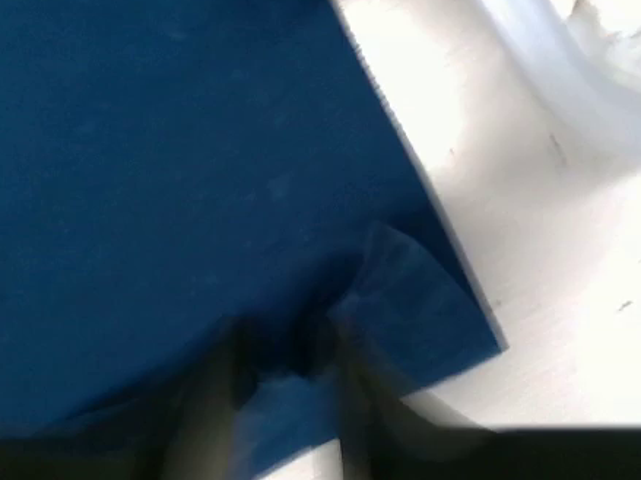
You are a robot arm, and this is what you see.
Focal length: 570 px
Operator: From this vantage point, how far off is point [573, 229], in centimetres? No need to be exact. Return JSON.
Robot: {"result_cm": 23}
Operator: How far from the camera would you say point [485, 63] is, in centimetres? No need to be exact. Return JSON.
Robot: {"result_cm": 22}
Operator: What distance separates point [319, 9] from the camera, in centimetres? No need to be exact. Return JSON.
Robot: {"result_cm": 23}
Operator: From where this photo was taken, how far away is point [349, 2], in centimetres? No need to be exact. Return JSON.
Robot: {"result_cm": 23}
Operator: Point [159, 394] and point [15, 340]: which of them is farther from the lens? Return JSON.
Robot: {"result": "point [15, 340]"}
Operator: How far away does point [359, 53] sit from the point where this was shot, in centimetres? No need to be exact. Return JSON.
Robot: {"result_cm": 23}
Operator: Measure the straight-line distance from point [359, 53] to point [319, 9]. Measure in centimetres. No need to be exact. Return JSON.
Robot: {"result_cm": 2}
